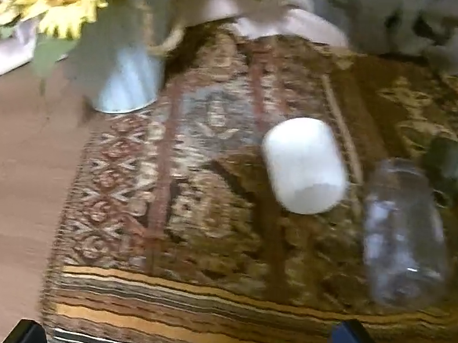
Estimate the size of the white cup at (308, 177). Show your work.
Real size ~ 8.6 cm
Endpoints: (290, 118), (319, 212)
Size in the image = sqrt((319 - 290)**2 + (212 - 118)**2) = 98 px
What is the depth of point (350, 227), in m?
0.307
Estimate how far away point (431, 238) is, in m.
0.229
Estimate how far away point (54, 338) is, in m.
0.258
